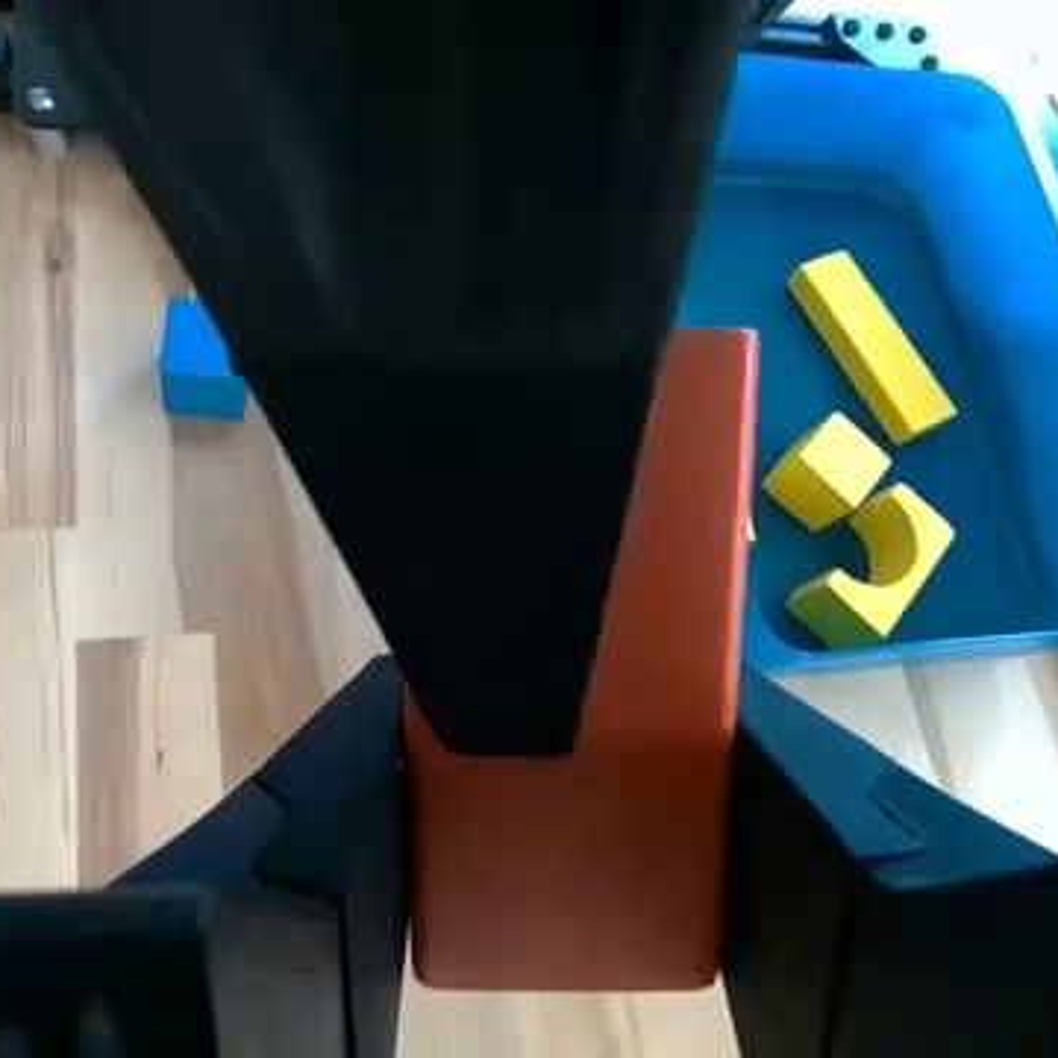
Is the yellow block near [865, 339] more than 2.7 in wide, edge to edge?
no
